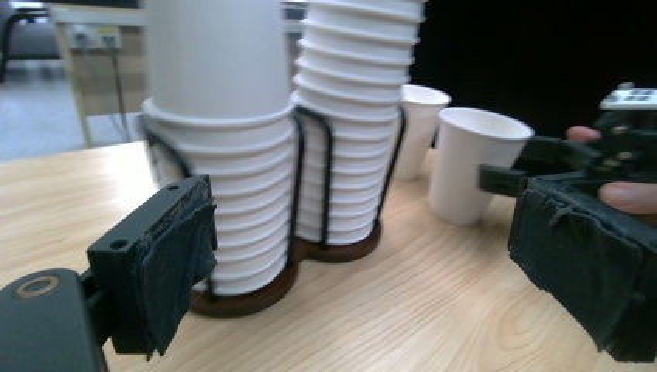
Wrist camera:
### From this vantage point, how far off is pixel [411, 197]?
It's roughly 412 millimeters from the lens.

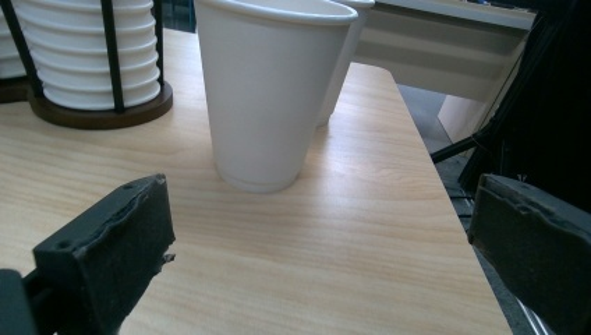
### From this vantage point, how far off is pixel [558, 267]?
It's roughly 63 millimeters from the lens.

